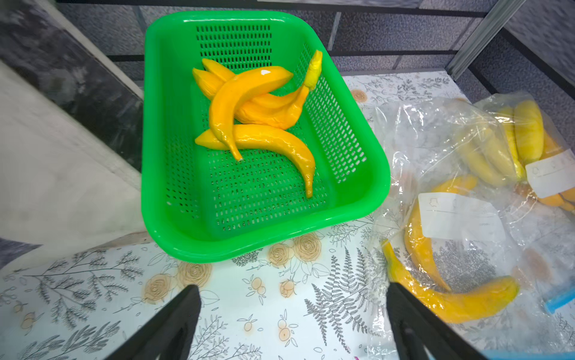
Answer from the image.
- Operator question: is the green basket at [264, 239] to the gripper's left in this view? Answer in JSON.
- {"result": true}
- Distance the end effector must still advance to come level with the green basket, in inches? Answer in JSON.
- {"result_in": 3}
